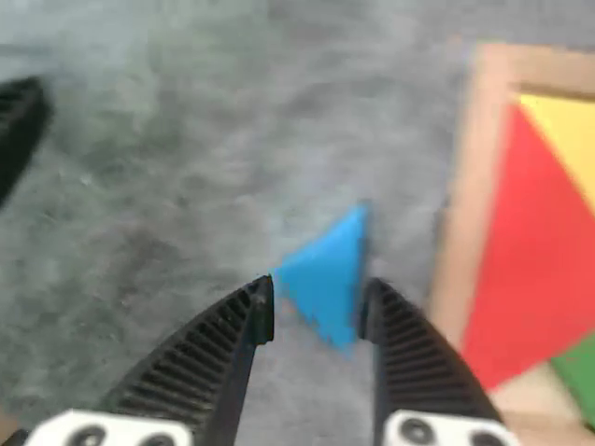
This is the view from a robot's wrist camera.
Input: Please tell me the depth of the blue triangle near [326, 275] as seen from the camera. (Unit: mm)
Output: 144
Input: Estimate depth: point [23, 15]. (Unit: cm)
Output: 14.4
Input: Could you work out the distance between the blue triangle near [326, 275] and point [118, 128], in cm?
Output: 8.8
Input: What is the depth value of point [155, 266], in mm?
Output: 153
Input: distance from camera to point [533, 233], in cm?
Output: 13.4
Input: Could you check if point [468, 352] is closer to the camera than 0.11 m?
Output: No.
